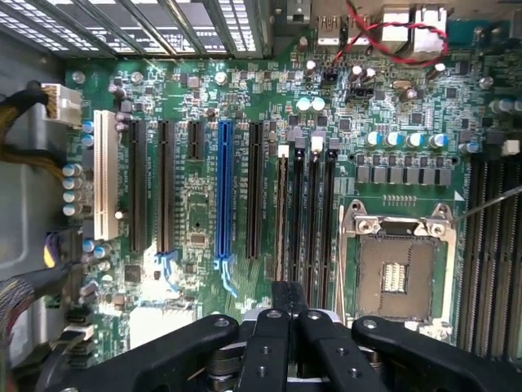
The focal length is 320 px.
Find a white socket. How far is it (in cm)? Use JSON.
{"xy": [104, 175], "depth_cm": 21.0}
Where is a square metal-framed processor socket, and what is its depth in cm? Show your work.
Position in the image: (399, 273)
Edge pixels: (356, 259), (454, 263)
Size in the image = √((454 − 356)² + (263 − 259)²) = 98 px
Actual size ≈ 6.6 cm
Depth = focal length × actual size ÷ size in the image = 320 × 6.6 ÷ 98 = 21.6 cm
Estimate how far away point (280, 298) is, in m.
0.134
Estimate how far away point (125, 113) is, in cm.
21.8
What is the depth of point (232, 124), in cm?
21.1
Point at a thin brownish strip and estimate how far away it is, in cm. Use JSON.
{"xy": [281, 214], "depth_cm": 21.4}
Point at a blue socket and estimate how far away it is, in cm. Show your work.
Position in the image: (224, 192)
Edge pixels: (222, 258), (226, 120)
Size in the image = √((226 − 222)² + (258 − 120)²) = 138 px
Actual size ≈ 9.0 cm
Depth = focal length × actual size ÷ size in the image = 320 × 9.0 ÷ 138 = 20.9 cm
